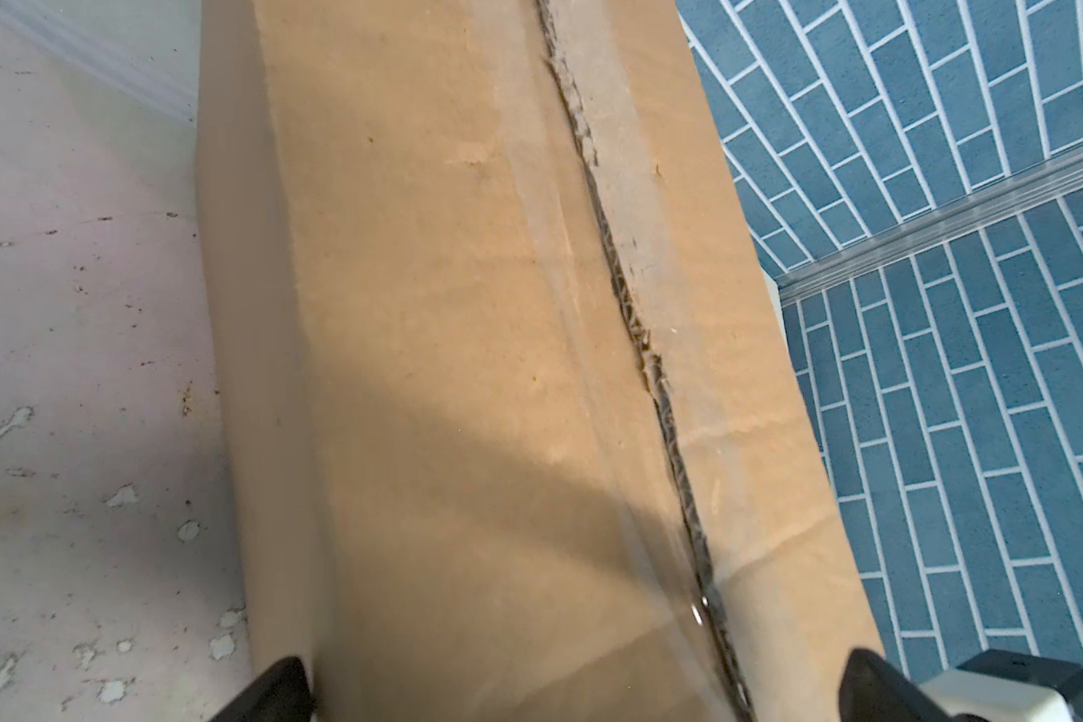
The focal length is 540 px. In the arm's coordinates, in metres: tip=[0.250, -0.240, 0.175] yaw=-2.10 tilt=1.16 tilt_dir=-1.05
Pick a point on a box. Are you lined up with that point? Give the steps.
Box: at (552, 575)
Spot straight below the gripper: (566, 678)
Offset right in the image ~ -0.009 m
Offset up in the image ~ 0.014 m
Image right, in the arm's axes = (cos(yaw), sin(yaw)) = (cos(-2.10), sin(-2.10)) = (-0.505, -0.863)
Image up, in the arm's axes = (-sin(yaw), cos(yaw)) = (0.863, -0.505)
Move = offset right * image right + offset up * image up = -0.009 * (-0.505, -0.863) + 0.014 * (0.863, -0.505) = (0.017, 0.001) m
New position = tip + move = (0.250, -0.240) + (0.017, 0.001) = (0.267, -0.239) m
Distance to move = sqrt(0.017**2 + 0.001**2) = 0.017 m
Lined up (within 0.02 m)? 0.017 < 0.02, so yes
